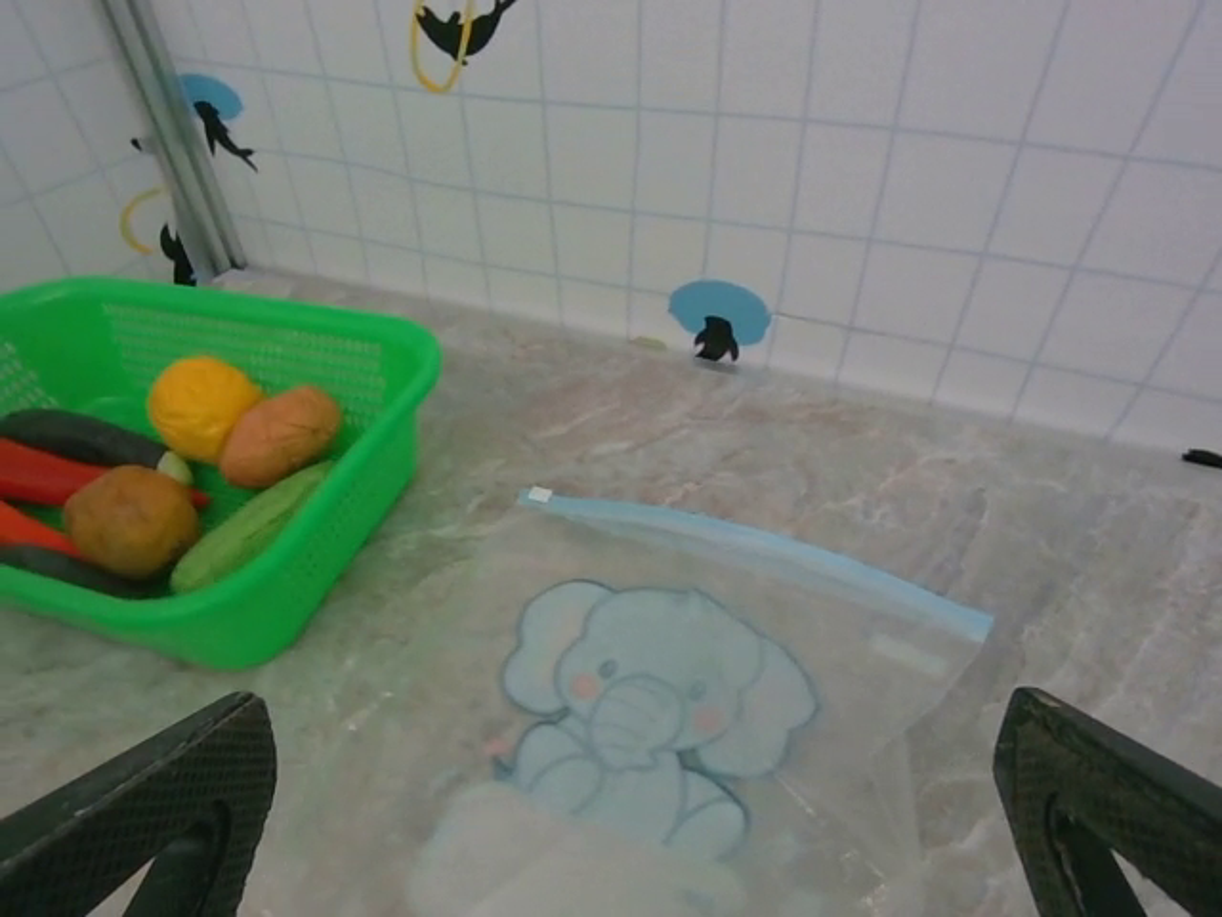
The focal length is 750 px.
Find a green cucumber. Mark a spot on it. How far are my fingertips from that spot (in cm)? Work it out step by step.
Where the fingertips would meet: pixel (634, 732), depth ≈ 9.5 cm
Green cucumber: pixel (235, 543), depth ≈ 43.8 cm
Forward = object depth − fingertip depth = 43.8 − 9.5 = 34.3 cm
Right of the fingertips ≈ -22.8 cm
Down from the fingertips ≈ 1.5 cm
Total distance = √(forward² + right² + down²) = √(34.3² + (-22.8)² + 1.5²) = 41.2 cm
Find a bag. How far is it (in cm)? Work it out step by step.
Location: (646, 717)
Opposite edges: (394, 697), (903, 730)
Size in pixels = √((903 − 394)² + (730 − 697)²) = 510 px
Real size ≈ 26.7 cm
Depth = focal length × real size ÷ size in pixels = 750 × 26.7 ÷ 510 = 39.3 cm
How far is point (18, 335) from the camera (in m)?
0.555
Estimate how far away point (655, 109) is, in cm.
56.0
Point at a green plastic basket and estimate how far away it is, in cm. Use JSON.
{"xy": [86, 344], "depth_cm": 58.4}
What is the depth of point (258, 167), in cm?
75.2
